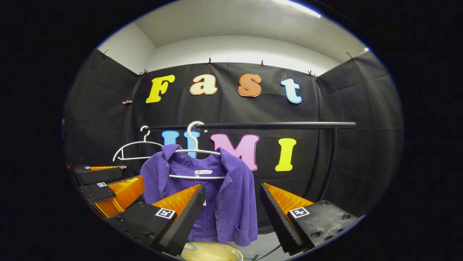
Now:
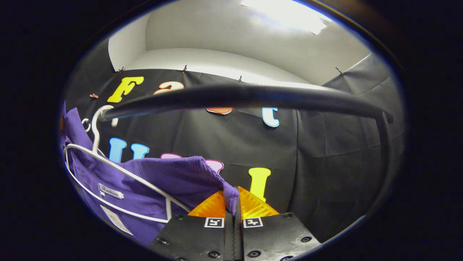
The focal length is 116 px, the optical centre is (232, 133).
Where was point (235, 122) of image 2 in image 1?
[264, 102]
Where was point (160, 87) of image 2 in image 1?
[194, 81]
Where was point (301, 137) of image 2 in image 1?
[321, 111]
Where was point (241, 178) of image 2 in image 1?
[273, 147]
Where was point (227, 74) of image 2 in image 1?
[249, 60]
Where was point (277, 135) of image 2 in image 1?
[300, 109]
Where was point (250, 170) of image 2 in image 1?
[279, 140]
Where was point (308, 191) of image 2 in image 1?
[327, 160]
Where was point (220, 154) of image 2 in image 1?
[256, 129]
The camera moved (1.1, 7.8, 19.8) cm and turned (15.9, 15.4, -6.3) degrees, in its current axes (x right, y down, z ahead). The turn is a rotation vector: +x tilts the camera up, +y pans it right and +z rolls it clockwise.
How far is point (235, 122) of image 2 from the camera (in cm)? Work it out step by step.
In image 1: (264, 102)
Lens distortion: too large to triangulate
Depth by eye ≈ 75.5 cm
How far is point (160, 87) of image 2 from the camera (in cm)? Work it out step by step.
In image 1: (194, 81)
Lens distortion: too large to triangulate
Depth by eye ≈ 68.9 cm
